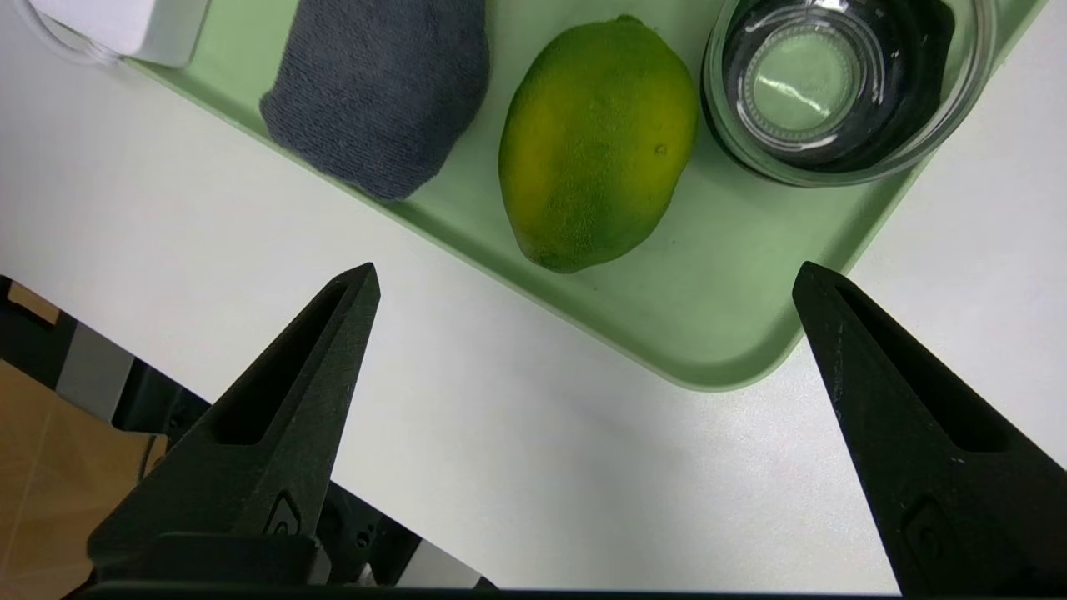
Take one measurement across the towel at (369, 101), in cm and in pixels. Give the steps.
Actual size ≈ 8.1 cm
Edge pixels: (259, 101), (482, 101)
Apparent size = 482 - 259 = 223 px
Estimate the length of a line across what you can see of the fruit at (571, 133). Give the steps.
Actual size ≈ 6.0 cm
Edge pixels: (509, 106), (678, 181)
Apparent size = √((678 - 509)² + (181 - 106)²) = 185 px
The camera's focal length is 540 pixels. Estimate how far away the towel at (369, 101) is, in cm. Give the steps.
Depth = focal length · actual size / apparent size = 540 · 8.1 / 223 = 19.6 cm
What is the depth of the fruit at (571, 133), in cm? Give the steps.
Depth = focal length · actual size / apparent size = 540 · 6.0 / 185 = 17.5 cm
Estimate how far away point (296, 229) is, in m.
0.252
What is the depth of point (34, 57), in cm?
25.4
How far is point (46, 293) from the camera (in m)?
0.278
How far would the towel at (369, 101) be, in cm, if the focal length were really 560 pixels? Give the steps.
Depth = focal length · actual size / apparent size = 560 · 8.1 / 223 = 20.3 cm
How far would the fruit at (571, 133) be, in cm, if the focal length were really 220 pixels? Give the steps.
Depth = focal length · actual size / apparent size = 220 · 6.0 / 185 = 7.1 cm
